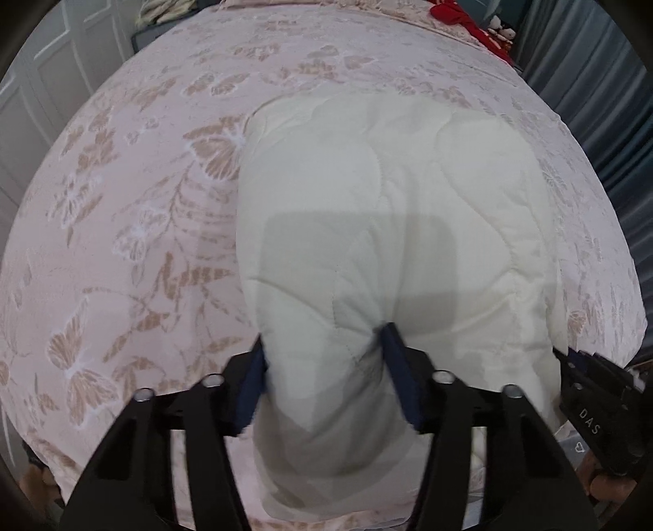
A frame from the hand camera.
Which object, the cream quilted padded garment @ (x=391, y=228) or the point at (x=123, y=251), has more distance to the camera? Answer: The point at (x=123, y=251).
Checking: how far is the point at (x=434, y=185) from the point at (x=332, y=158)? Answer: About 5.8 cm.
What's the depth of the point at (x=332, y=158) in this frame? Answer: About 12.8 cm.
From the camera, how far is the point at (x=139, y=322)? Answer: About 17.8 cm.
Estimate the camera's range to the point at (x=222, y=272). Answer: About 20.8 cm.
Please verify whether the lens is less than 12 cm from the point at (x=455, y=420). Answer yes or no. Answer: Yes.
